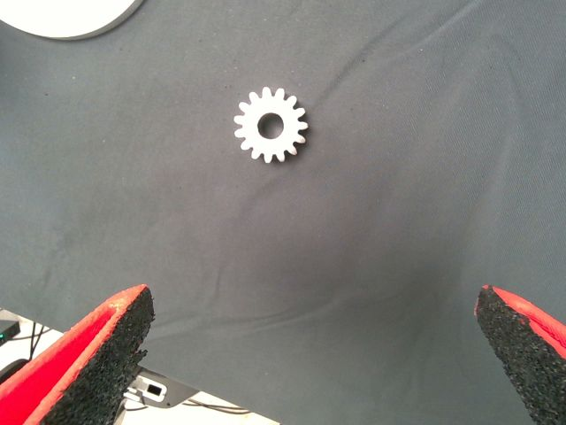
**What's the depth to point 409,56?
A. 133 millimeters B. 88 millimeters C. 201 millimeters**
C

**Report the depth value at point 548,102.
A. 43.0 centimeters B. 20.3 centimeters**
B

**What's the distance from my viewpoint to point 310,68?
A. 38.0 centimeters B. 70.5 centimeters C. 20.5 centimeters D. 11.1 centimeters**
C

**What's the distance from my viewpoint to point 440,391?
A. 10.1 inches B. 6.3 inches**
A

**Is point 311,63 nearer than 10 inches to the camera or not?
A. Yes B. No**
A

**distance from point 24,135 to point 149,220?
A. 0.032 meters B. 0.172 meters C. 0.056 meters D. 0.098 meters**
D

